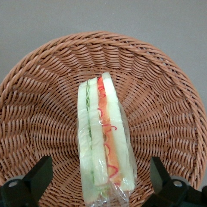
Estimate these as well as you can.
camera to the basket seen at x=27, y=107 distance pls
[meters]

0.254 meters

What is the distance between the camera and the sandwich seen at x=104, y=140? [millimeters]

164 millimeters

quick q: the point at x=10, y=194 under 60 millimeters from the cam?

no

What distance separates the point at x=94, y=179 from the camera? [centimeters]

14.9 centimeters

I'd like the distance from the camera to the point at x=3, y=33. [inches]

10.6 inches

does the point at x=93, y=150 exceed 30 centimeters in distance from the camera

no

